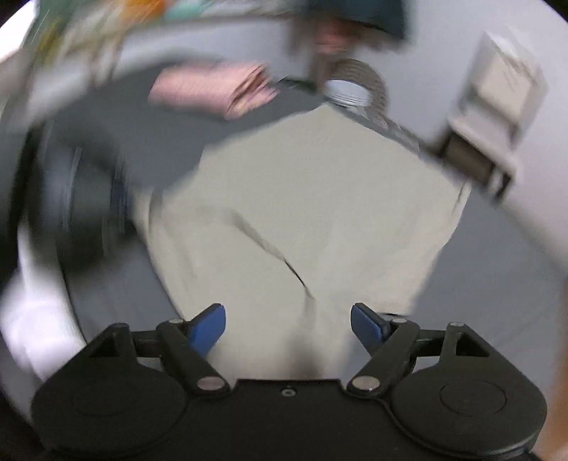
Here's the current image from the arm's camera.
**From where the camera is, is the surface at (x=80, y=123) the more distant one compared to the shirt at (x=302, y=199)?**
Yes

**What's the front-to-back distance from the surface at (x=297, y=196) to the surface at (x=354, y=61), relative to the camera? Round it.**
37 inches

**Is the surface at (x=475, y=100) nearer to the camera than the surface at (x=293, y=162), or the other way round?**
The surface at (x=293, y=162)

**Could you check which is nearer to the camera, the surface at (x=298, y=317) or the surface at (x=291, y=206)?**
The surface at (x=298, y=317)

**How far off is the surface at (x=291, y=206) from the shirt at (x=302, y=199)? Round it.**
1 inch

